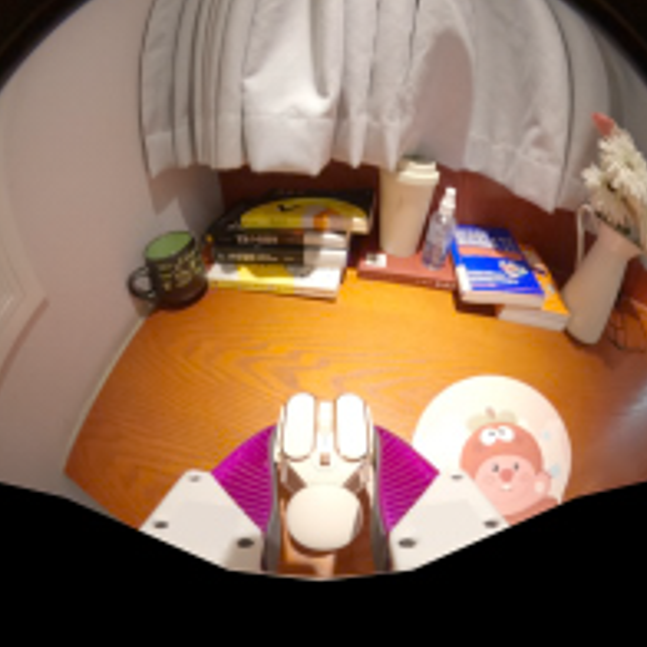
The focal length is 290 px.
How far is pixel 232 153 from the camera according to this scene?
28.7 centimetres

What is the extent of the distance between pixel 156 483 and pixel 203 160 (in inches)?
16.57

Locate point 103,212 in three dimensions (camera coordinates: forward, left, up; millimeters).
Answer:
(275, 290, 145)

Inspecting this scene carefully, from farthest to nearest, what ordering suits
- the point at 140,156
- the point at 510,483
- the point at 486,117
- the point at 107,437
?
1. the point at 486,117
2. the point at 140,156
3. the point at 107,437
4. the point at 510,483

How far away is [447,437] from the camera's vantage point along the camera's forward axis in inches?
10.74

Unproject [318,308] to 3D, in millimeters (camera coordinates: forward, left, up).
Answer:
(414, 7, 21)

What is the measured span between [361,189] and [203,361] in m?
0.41

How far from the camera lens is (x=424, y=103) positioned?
0.28 m

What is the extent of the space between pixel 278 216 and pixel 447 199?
260 mm

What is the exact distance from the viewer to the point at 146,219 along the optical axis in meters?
0.37

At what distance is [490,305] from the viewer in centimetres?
41.8

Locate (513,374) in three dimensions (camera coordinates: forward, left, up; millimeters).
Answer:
(326, -257, -70)

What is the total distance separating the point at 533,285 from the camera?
363 millimetres

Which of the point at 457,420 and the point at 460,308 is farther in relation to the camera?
the point at 460,308

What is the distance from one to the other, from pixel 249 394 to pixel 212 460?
0.292 ft

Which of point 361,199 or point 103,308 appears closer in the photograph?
point 103,308

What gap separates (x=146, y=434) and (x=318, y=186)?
1.672 feet

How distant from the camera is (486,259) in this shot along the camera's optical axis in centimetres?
42.1

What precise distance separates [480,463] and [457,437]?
0.04 meters

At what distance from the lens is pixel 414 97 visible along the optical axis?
0.849 feet

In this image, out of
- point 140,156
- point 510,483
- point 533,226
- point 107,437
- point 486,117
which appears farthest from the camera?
point 533,226

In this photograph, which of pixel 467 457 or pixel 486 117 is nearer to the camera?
pixel 467 457

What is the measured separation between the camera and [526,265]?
399 millimetres
